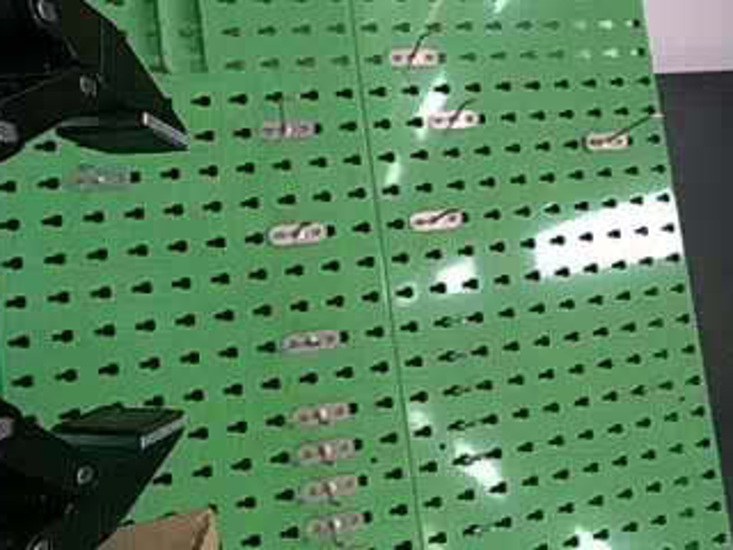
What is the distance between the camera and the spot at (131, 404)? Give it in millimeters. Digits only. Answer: 732
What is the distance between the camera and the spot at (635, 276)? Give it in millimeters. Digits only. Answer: 837
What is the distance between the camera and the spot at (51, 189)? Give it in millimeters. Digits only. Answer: 755
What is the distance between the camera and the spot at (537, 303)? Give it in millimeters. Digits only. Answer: 813
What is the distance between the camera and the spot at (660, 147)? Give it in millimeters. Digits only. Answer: 867
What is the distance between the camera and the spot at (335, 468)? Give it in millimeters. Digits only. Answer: 756
